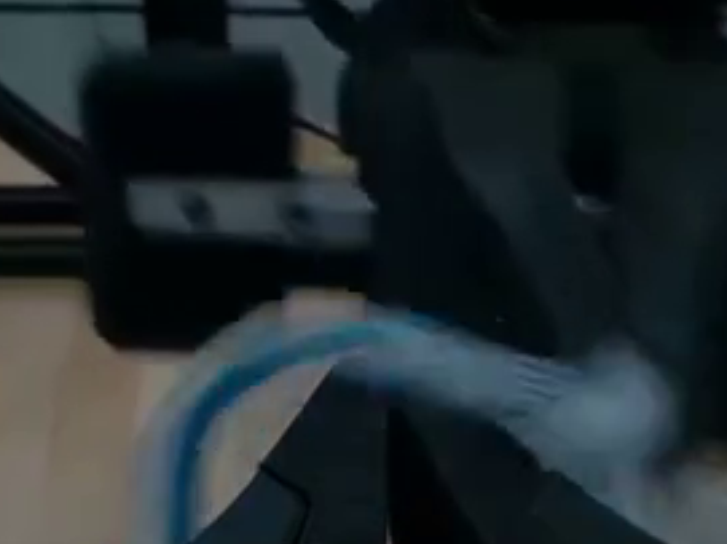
Point (344, 242) is how far from the camera? -> approximately 7.0 in
hey which is further back, point (505, 534) or point (390, 140) -> point (390, 140)
What's the distance to point (449, 36) from the camera position? -> approximately 7.0 in
Work out whether point (288, 448) or point (647, 38) is the more distant one. -> point (647, 38)
How far from the camera would you say point (722, 242) is? -> approximately 5.2 in
